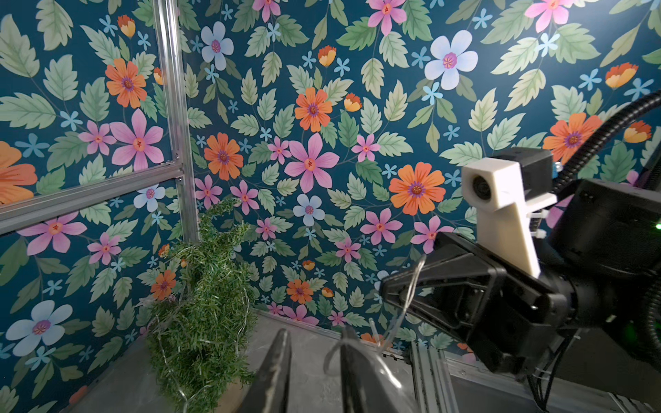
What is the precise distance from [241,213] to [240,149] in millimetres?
178

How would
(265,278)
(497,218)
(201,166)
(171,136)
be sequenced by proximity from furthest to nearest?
(265,278), (201,166), (171,136), (497,218)

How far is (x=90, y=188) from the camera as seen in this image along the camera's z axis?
0.445 metres

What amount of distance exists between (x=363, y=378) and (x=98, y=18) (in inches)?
25.75

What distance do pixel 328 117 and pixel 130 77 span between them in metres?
0.429

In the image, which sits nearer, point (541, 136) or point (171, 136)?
point (541, 136)

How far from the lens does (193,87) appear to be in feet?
1.914

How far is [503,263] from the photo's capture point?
0.180 m

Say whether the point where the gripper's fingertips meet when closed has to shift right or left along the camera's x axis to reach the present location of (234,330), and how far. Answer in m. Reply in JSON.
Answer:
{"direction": "left", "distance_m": 0.135}

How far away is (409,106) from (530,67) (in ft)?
0.683

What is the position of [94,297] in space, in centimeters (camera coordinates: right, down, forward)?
(-50.0, 18.7, 51.5)

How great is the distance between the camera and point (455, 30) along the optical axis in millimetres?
424

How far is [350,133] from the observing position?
0.532 metres

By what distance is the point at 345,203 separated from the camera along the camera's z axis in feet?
1.965

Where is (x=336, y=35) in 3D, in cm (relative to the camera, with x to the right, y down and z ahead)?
(3.4, -32.9, 47.0)

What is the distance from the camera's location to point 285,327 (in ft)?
2.312

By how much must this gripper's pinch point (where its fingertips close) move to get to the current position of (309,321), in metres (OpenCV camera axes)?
(-0.034, 0.307, 0.683)

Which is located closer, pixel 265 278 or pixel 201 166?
pixel 201 166

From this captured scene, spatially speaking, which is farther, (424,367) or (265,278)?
(265,278)

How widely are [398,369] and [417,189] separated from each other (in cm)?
46.7

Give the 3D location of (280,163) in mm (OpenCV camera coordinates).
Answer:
(-102, -107, 602)

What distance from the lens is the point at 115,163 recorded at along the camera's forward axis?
19.60 inches

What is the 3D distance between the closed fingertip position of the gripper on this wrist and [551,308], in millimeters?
166

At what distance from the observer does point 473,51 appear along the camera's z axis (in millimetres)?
429

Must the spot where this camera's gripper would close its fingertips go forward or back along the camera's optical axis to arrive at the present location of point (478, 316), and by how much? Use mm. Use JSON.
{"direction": "forward", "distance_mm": 83}

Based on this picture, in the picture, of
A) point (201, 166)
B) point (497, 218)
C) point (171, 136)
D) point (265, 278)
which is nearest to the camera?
point (497, 218)

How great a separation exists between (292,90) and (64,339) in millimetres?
684
